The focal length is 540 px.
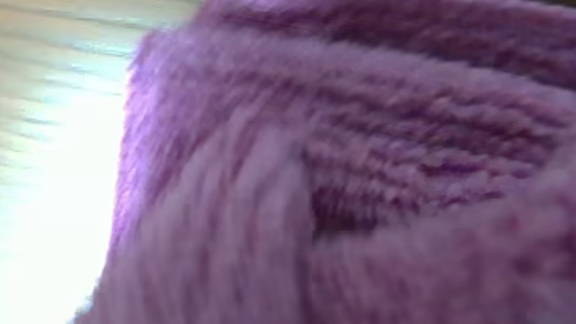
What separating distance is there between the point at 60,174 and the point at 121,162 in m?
0.02

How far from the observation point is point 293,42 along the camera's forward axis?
0.309 ft

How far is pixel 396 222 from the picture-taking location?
0.09m

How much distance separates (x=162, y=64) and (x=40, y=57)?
26mm

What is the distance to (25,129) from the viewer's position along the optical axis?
106mm

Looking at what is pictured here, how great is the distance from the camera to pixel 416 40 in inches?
3.68

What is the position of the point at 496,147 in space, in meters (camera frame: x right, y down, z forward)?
(0.032, -0.002, 0.091)

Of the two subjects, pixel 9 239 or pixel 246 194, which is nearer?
pixel 246 194

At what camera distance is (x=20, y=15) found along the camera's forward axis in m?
0.10

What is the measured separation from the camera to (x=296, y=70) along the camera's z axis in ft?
0.31

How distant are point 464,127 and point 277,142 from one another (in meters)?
0.03

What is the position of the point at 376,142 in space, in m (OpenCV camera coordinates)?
(0.014, -0.003, 0.092)

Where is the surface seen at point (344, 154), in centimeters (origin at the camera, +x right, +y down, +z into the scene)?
(0.9, -0.1, 9.2)

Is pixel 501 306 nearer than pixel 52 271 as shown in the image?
Yes

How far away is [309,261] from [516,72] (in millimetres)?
44

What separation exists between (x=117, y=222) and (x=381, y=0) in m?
0.06

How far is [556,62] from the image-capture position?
92mm

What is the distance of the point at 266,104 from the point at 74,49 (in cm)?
3.8

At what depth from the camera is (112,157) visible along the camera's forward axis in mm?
105

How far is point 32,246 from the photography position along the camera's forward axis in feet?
0.38
